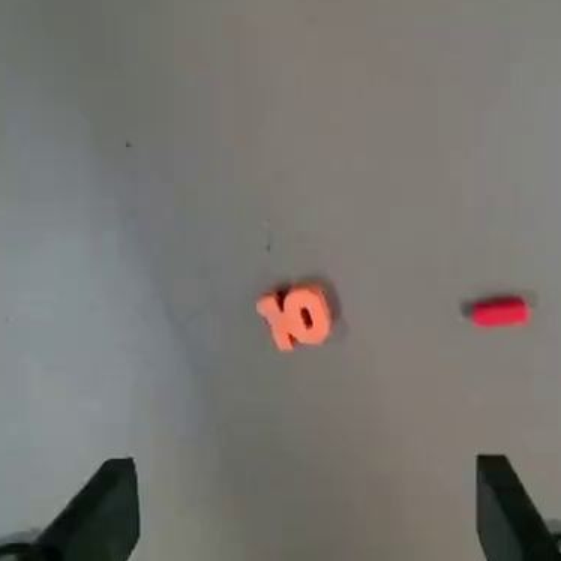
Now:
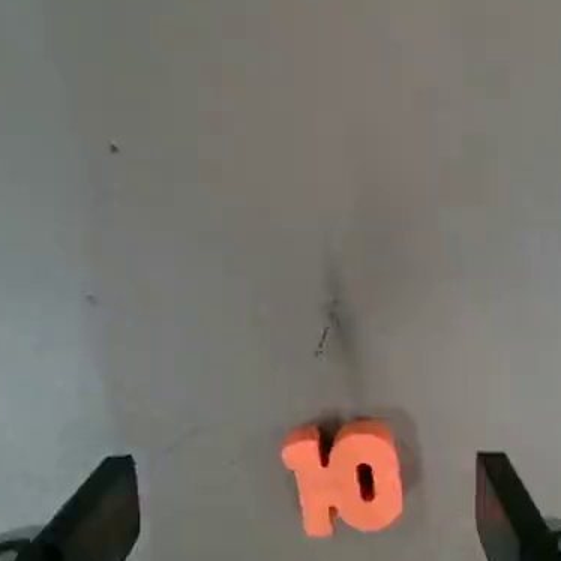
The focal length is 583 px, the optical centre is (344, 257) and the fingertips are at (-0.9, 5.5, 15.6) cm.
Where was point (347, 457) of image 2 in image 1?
[294, 305]
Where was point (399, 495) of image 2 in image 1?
[326, 323]
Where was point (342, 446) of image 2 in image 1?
[290, 299]
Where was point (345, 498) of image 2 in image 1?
[296, 328]
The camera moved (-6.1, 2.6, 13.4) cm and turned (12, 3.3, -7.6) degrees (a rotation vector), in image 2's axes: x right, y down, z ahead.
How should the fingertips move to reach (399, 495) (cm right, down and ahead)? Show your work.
In image 1: (326, 323)
Lens distortion: small
Without the rotation = (326, 323) rotated by (-12, -3.3, 7.6) degrees = (273, 446)
Parallax in x = 273 − 399 = -126 px
Pixels from centre = 273 − 344 = -71 px
Depth = (focal length × move right − pixels from centre × move ahead) / parallax = (583 × (-6.1) − (-71) × 13.4) / (-126) = (-3556.3 − (-951.4)) / (-126) = -2604.9 / (-126) = 20.7 cm
Right of the camera = (x − centre x) × depth / focal length = (399 − 344) × 20.7 / 583 = 2.0 cm
Down from the camera = (y − centre y) × depth / focal length = (495 − 257) × 20.7 / 583 = 8.5 cm
Offset = (right, down, depth) − fingertips = (2.0, 8.5, 20.7) − (-0.9, 5.5, 15.6) = (2.9, 3.0, 5.1) cm
Is that point where the fingertips would close? no
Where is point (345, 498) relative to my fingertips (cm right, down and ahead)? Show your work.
In image 1: (296, 328)
Lens distortion: small
Without the rotation = (296, 328) rotated by (-12, -3.3, 7.6) degrees = (241, 448)
Parallax in x = 241 − 345 = -104 px
Pixels from centre = 241 − 344 = -103 px
Depth = (focal length × move right − pixels from centre × move ahead) / parallax = (583 × (-6.1) − (-103) × 13.4) / (-104) = (-3556.3 − (-1380.2)) / (-104) = -2176.1 / (-104) = 20.9 cm
Right of the camera = (x − centre x) × depth / focal length = (345 − 344) × 20.9 / 583 = 0.0 cm
Down from the camera = (y − centre y) × depth / focal length = (498 − 257) × 20.9 / 583 = 8.6 cm
Offset = (right, down, depth) − fingertips = (0.0, 8.6, 20.9) − (-0.9, 5.5, 15.6) = (0.9, 3.1, 5.3) cm
Is that point where the fingertips would close? no
